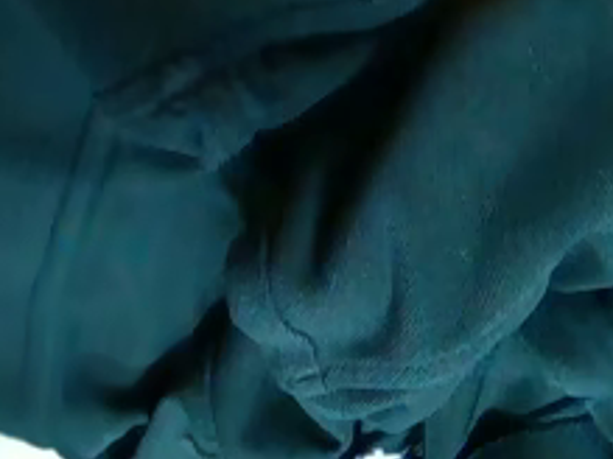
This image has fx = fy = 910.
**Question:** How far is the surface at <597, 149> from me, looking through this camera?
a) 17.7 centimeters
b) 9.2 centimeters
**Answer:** a

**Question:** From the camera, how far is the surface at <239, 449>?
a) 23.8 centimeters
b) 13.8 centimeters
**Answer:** a

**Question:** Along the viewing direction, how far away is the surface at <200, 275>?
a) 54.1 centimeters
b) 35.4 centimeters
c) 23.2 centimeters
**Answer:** c

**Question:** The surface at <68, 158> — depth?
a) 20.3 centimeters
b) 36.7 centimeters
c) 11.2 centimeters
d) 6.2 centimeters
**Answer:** a

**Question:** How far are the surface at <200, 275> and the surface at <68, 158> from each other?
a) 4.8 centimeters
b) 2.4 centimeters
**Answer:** a

